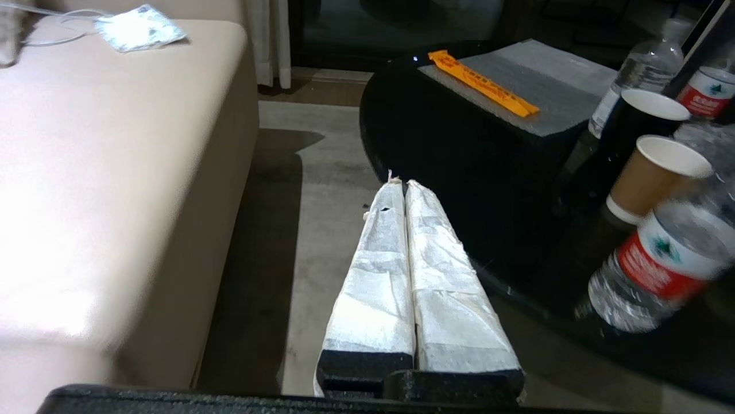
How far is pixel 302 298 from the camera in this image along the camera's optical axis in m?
0.84

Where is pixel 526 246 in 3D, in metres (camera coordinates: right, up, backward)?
(0.188, -0.041, -0.438)

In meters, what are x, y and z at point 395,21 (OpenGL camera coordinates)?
(0.120, 0.831, -1.607)

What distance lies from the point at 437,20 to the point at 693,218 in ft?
5.24

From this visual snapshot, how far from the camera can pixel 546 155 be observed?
591 mm

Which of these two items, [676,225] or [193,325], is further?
[193,325]

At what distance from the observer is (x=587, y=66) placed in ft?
3.00

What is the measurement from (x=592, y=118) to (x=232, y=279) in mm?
813

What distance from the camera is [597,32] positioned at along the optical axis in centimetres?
177.3

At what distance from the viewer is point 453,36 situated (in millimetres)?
1685

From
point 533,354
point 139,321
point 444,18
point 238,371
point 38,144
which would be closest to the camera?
point 139,321

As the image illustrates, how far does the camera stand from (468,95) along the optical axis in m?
0.71

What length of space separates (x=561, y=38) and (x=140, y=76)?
179.7 cm

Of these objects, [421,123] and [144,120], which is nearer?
[144,120]

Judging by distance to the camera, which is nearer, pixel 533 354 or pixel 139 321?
pixel 139 321

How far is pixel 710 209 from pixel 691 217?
0.047 feet

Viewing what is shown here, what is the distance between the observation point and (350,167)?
1211 millimetres

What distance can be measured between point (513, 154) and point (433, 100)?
191 mm

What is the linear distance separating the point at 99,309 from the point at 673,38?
31.85 inches

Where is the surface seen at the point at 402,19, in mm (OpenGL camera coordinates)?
(150, 839, -1607)

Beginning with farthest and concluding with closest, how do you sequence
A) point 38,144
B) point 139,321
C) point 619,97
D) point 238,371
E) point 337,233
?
1. point 337,233
2. point 238,371
3. point 619,97
4. point 38,144
5. point 139,321

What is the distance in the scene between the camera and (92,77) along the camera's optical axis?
0.59 meters

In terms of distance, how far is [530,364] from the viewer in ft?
2.58
